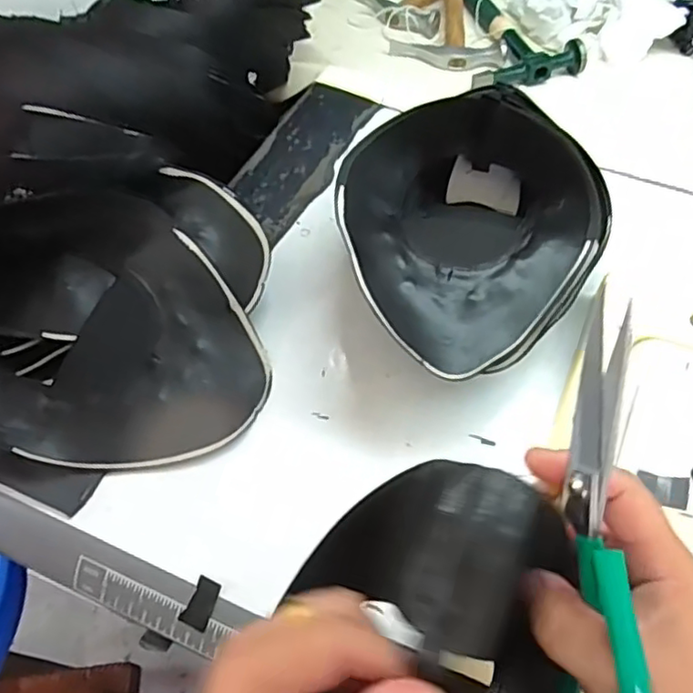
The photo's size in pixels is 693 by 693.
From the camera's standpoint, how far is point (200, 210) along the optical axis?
0.484 meters

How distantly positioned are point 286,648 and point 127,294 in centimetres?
29.0

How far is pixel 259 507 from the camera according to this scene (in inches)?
15.49

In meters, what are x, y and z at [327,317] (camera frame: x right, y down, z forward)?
(-0.014, -0.022, 0.472)

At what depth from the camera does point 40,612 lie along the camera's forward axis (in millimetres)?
1053

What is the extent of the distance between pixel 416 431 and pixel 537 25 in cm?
61.2

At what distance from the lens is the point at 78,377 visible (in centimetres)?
42.1

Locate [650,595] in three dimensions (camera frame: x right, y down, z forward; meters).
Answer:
(0.116, 0.095, 0.228)

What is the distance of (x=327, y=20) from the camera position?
32.35 inches

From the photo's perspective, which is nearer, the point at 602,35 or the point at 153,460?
the point at 153,460

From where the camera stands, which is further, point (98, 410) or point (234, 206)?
point (234, 206)

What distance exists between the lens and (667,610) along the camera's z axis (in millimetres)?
225

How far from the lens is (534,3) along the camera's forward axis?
0.760 m

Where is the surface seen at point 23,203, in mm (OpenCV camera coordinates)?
(-219, -97, 435)

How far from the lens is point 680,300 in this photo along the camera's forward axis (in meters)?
0.446

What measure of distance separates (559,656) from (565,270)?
25.1 cm

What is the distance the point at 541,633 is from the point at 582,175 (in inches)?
12.78

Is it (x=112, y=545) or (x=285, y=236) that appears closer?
(x=112, y=545)

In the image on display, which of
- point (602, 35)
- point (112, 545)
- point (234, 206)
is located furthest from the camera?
point (602, 35)

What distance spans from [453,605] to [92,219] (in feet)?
1.229

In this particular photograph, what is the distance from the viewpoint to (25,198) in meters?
0.434

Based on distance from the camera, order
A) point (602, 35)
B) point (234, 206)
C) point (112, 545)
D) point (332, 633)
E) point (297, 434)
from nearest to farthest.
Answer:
point (332, 633)
point (112, 545)
point (297, 434)
point (234, 206)
point (602, 35)

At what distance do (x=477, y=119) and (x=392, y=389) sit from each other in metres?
0.224
